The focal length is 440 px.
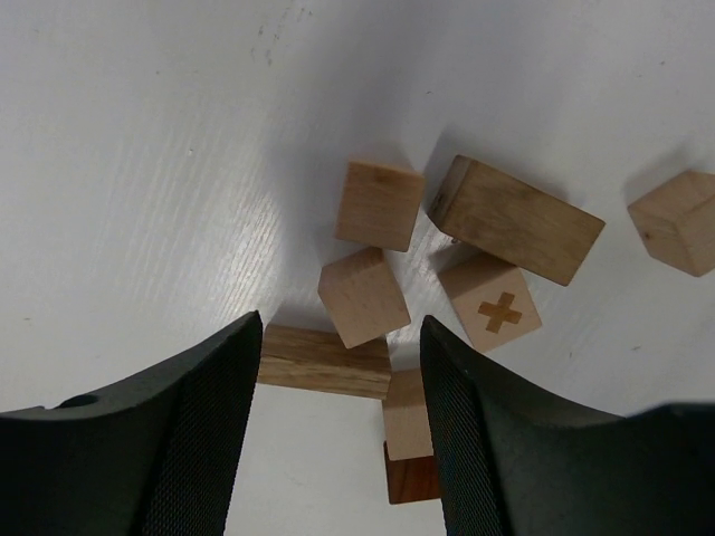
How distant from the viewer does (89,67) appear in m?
0.17

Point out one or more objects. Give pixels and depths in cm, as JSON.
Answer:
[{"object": "long block", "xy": [516, 219], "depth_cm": 16.8}, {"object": "reddish-brown block", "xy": [412, 479], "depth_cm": 20.8}, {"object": "cross-marked cube", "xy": [492, 299], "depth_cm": 17.8}, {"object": "tan block", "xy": [404, 414], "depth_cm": 19.7}, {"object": "flat plank", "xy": [325, 360], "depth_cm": 19.0}]

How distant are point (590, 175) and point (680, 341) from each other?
103 mm

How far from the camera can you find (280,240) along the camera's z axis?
19.9 cm

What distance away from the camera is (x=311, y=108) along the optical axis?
18.0 cm

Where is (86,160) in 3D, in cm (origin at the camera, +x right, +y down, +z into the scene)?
(-11.5, -4.7, 18.6)

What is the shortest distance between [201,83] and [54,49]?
0.191 ft

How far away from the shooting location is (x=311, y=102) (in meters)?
0.18

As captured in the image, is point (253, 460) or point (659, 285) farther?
point (253, 460)

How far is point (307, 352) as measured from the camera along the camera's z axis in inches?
7.63

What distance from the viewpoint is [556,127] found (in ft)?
0.60

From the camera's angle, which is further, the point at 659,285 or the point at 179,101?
the point at 659,285

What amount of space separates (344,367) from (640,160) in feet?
0.52

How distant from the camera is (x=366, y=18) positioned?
0.555 ft

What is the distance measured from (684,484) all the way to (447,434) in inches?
2.89

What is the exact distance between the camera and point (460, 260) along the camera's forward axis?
0.666ft

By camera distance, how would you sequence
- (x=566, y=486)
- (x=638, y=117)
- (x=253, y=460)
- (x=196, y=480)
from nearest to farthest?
(x=566, y=486)
(x=196, y=480)
(x=638, y=117)
(x=253, y=460)

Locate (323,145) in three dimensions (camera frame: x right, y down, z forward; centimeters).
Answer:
(-1.4, -5.3, 18.5)
